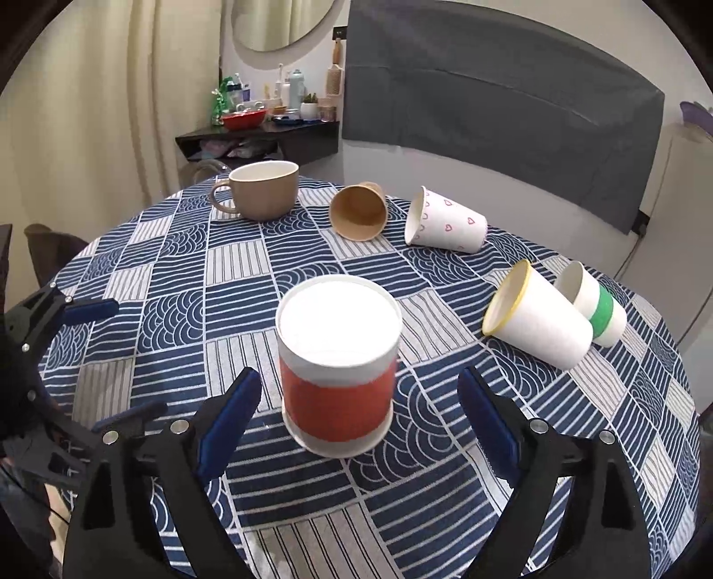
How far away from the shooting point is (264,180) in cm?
30.6

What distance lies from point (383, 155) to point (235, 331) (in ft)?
2.966

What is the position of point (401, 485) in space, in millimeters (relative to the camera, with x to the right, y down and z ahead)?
(28, 114, 135)

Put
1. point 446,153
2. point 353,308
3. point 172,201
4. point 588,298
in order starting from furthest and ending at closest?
point 446,153 → point 172,201 → point 588,298 → point 353,308

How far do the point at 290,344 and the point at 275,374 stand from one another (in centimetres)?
10.2

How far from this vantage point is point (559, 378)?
19.4 cm

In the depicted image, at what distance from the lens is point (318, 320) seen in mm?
110

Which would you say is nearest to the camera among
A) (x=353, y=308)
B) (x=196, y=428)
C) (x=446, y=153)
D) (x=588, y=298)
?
(x=196, y=428)

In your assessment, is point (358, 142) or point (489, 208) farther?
point (358, 142)

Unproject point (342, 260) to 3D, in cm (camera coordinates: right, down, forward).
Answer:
(-1.5, -3.9, 30.0)

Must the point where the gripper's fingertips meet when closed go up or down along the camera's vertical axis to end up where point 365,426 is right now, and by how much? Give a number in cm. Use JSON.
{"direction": "down", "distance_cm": 3.1}

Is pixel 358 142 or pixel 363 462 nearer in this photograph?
pixel 363 462

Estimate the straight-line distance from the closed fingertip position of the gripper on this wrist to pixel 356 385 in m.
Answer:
0.026

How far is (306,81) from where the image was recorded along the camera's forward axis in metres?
0.820

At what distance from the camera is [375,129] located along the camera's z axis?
0.858 metres

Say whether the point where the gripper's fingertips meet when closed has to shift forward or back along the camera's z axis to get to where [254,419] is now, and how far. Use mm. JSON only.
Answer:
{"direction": "forward", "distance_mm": 31}

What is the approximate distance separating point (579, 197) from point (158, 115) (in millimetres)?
1587

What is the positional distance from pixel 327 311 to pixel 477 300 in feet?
0.676

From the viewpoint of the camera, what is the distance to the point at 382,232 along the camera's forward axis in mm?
354

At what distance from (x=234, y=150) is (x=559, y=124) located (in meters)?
1.126

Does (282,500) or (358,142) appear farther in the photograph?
(358,142)

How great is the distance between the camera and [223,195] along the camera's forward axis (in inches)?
17.11

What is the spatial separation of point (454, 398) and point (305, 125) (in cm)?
91.0

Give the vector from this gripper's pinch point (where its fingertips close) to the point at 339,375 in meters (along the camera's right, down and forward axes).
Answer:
(-0.007, -0.008, -0.032)

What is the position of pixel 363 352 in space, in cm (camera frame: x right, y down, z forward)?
(0.3, 2.1, 10.0)

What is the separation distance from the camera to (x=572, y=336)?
17.0 centimetres

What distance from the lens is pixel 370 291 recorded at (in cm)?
12.5
